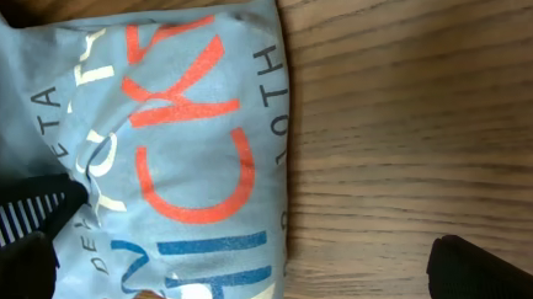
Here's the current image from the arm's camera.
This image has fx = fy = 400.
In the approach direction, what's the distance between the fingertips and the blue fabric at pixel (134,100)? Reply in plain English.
Roughly 0.117 meters.
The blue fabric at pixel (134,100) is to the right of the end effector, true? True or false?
false
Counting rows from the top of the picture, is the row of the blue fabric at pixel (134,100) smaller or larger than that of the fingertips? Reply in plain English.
The row number is smaller for the blue fabric at pixel (134,100).
